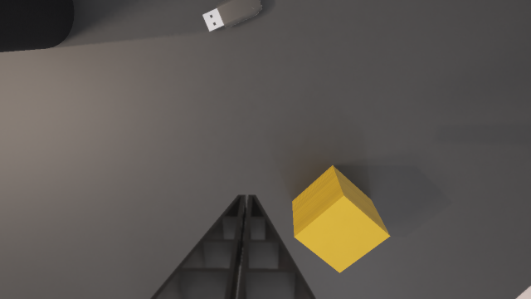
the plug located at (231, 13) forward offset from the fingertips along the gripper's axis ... 9.9 centimeters
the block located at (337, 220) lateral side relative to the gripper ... right
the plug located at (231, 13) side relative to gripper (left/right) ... left
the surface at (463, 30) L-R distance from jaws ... 15.0 centimeters to the right
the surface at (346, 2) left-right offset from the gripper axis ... 6.6 centimeters to the right
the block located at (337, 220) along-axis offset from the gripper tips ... 5.0 centimeters
